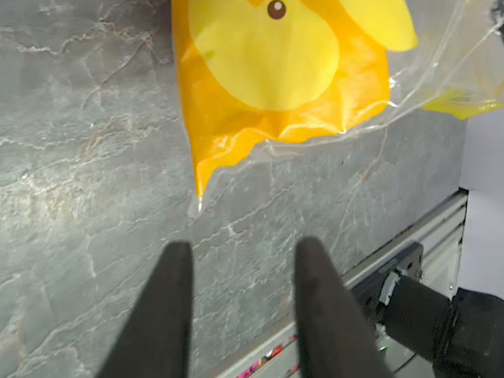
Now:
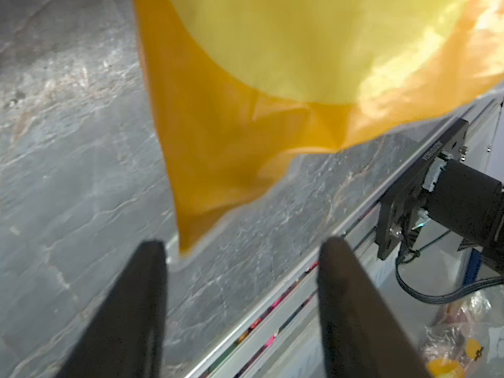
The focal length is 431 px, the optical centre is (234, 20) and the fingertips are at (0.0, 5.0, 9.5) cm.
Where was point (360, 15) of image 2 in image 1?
[286, 64]
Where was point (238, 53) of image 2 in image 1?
[229, 80]
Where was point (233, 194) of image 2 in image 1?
[221, 149]
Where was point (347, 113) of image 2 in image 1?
[282, 116]
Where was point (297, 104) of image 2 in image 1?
[257, 110]
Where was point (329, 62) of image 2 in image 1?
[273, 88]
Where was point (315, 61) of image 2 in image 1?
[266, 87]
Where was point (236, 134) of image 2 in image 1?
[226, 120]
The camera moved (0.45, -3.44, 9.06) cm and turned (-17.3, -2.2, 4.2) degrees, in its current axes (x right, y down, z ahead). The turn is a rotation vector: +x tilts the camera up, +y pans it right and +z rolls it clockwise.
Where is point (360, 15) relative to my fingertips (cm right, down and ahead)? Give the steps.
In image 1: (286, 64)
Lens distortion: small, but non-square pixels can throw off triangulation
Depth by eye ≈ 7.8 cm
Right of the camera = (x − centre x) × depth ÷ focal length = (360 − 234) × 7.8 ÷ 431 = 2.3 cm
Down from the camera = (y − centre y) × depth ÷ focal length = (15 − 20) × 7.8 ÷ 431 = -0.1 cm
From the fingertips = (right, down, depth) − fingertips = (2.3, -0.1, 7.8) − (0.0, 5.0, 9.5) = (2.3, -5.1, -1.7) cm
Between the fingers? no
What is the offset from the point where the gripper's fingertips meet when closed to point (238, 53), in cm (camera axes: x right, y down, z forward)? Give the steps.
In image 1: (229, 80)
Lens distortion: small
With the camera's turn undone = (229, 80) rotated by (17.3, 2.2, -4.2) degrees = (245, -51)
Disparity in y = -51 − 53 = -104 px
Pixels from centre = -51 − 20 = -71 px
Depth = (focal length × move down − pixels from centre × move ahead) ÷ disparity = (431 × (-3.44) − (-71) × 9.06) ÷ (-104) = (-1482.64 − (-643.26)) ÷ (-104) = -839.38 ÷ (-104) = 8.1 cm
Right of the camera = (x − centre x) × depth ÷ focal length = (238 − 234) × 8.1 ÷ 431 = 0.1 cm
Down from the camera = (y − centre y) × depth ÷ focal length = (53 − 20) × 8.1 ÷ 431 = 0.6 cm
From the fingertips = (right, down, depth) − fingertips = (0.1, 0.6, 8.1) − (0.0, 5.0, 9.5) = (0.1, -4.4, -1.4) cm
Between the fingers? no
